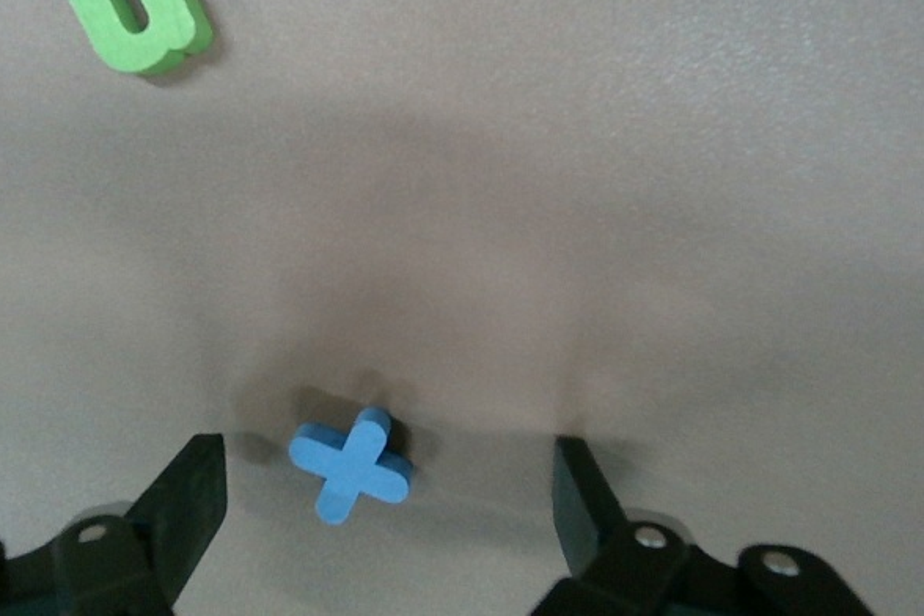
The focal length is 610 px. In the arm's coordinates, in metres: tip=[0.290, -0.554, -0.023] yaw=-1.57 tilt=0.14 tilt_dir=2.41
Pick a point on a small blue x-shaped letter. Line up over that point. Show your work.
Small blue x-shaped letter: at (349, 465)
Where the gripper would land: (387, 475)
Offset right in the picture ~ -0.005 m
Offset up in the picture ~ 0.016 m
Picture right, in the arm's axes = (cos(yaw), sin(yaw)) = (cos(-1.57), sin(-1.57)) = (0.001, -1.000)
Picture up, in the arm's axes = (-sin(yaw), cos(yaw)) = (1.000, 0.001)
Move = offset right * picture right + offset up * picture up = -0.005 * (0.001, -1.000) + 0.016 * (1.000, 0.001) = (0.016, 0.005) m
Goal = tip + move = (0.290, -0.554) + (0.016, 0.005) = (0.306, -0.549) m
Distance to move = sqrt(0.016**2 + 0.005**2) = 0.017 m
Already lined up (within 0.02 m)? 0.017 < 0.02, so yes
